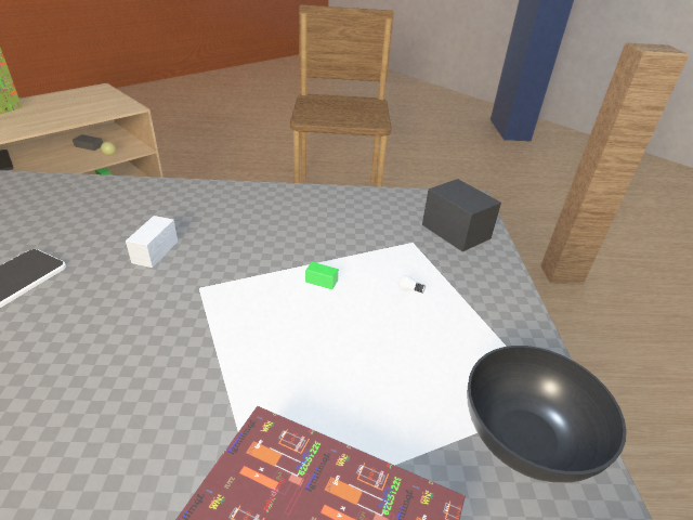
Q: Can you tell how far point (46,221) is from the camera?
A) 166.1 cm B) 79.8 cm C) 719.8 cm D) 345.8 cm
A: B)
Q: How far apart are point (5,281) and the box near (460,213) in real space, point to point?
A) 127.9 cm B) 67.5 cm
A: B)
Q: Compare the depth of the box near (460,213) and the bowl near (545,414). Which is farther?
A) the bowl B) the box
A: B)
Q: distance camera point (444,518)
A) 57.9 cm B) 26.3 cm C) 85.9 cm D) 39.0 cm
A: D)
